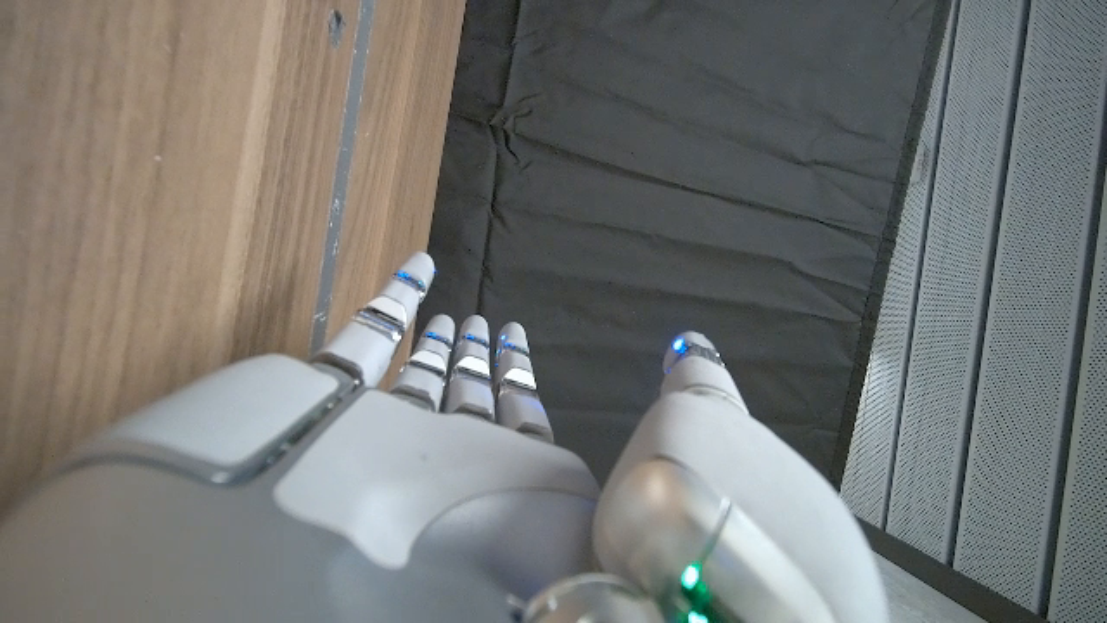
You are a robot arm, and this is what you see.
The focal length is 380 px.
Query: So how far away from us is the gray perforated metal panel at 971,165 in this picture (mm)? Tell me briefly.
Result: I'd estimate 1247 mm.
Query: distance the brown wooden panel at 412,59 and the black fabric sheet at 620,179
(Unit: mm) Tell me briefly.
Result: Around 400 mm, point to point.
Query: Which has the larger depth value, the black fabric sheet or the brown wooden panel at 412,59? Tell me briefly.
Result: It would be the black fabric sheet.
